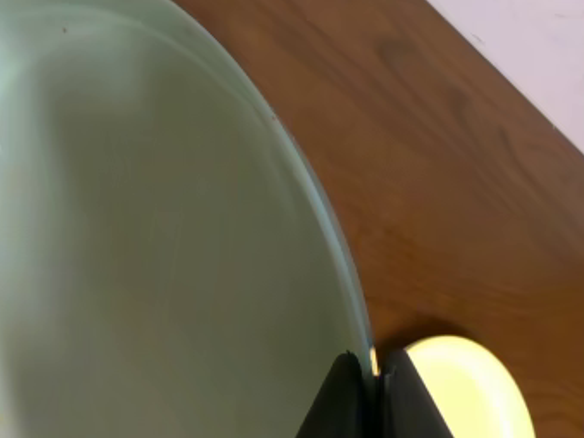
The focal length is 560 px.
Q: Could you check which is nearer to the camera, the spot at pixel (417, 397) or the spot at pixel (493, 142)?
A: spot at pixel (417, 397)
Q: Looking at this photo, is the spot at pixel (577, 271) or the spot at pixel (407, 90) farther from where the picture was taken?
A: spot at pixel (577, 271)
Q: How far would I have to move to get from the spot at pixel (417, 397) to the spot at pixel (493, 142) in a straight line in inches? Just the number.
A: 20
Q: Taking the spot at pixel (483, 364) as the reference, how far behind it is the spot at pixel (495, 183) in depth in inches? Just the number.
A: 4
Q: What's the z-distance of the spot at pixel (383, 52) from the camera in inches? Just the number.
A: 18
